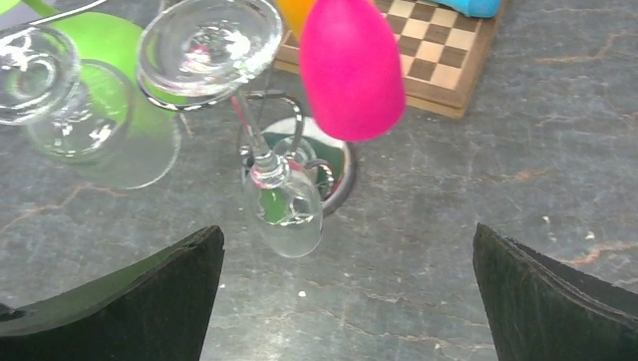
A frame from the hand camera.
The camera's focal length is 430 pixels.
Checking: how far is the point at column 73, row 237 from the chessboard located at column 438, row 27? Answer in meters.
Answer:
0.560
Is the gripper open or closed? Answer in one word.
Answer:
Open
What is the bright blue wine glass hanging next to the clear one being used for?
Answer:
The bright glass-shaped object hanging next to the clear wine glass is pink, not blue, and it is just hanging there.
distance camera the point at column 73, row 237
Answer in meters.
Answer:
0.591
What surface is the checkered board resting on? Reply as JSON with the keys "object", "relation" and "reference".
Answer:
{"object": "checkered board", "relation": "on", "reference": "grey marbled surface"}
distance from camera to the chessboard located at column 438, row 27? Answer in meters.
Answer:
0.566
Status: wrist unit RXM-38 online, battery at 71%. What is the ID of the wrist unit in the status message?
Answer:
RXM-38
